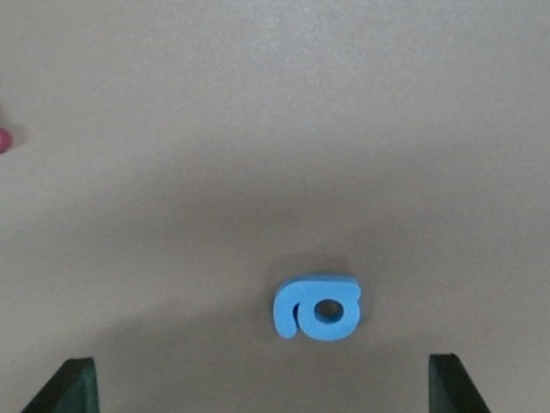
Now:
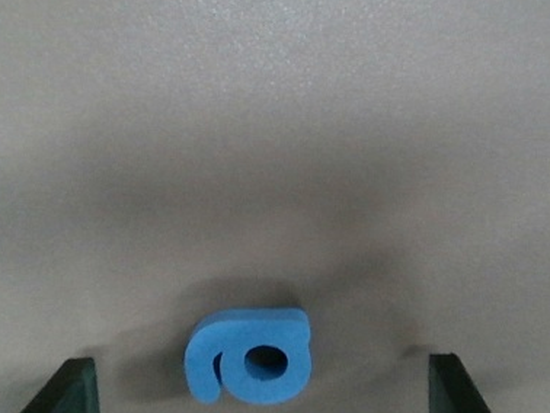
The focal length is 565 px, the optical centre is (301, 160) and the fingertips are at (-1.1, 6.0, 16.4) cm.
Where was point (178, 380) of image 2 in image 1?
[268, 321]
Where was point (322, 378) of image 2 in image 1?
[368, 323]
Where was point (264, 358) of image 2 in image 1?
[328, 307]
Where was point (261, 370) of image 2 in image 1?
[325, 316]
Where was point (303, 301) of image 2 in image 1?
[356, 270]
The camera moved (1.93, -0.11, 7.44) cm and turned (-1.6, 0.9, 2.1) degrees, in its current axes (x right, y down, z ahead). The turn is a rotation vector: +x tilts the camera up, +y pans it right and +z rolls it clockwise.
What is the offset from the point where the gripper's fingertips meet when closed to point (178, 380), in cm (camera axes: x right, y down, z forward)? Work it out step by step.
Match in image 1: (268, 321)
Lens distortion: small
Corrected for the turn = (268, 321) rotated by (1.6, -0.9, -2.1) degrees = (265, 305)
Disparity in x = 265 - 178 = 87 px
Pixels from centre = 265 - 301 = -36 px
Depth = (focal length × move right - pixels from centre × move ahead) / disparity = (565 × 1.93 - (-36) × 7.44) / 87 = (1090.45 - (-267.84)) / 87 = 1358.29 / 87 = 15.6 cm
Right of the camera = (x - centre x) × depth / focal length = (178 - 301) × 15.6 / 565 = -3.4 cm
Down from the camera = (y - centre y) × depth / focal length = (380 - 160) × 15.6 / 565 = 6.1 cm
Offset = (right, down, depth) - fingertips = (-3.4, 6.1, 15.6) - (-1.1, 6.0, 16.4) = (-2.3, 0.1, -0.8) cm
Would the fingertips close on that exact spot? maybe
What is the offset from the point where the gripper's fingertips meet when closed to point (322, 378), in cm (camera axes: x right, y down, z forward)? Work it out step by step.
Match in image 1: (368, 323)
Lens distortion: small
Corrected for the turn = (368, 323) rotated by (1.6, -0.9, -2.1) degrees = (364, 303)
Disparity in y = 303 - 378 = -75 px
Pixels from centre = 303 - 160 = 143 px
Depth = (focal length × move down - pixels from centre × move ahead) / disparity = (565 × (-0.11) - 143 × 7.44) / (-75) = (-62.15 - 1063.92) / (-75) = -1126.07 / (-75) = 15.0 cm
Right of the camera = (x - centre x) × depth / focal length = (322 - 301) × 15.0 / 565 = 0.6 cm
Down from the camera = (y - centre y) × depth / focal length = (378 - 160) × 15.0 / 565 = 5.8 cm
Offset = (right, down, depth) - fingertips = (0.6, 5.8, 15.0) - (-1.1, 6.0, 16.4) = (1.7, -0.2, -1.4) cm
Would the fingertips close on that exact spot? yes
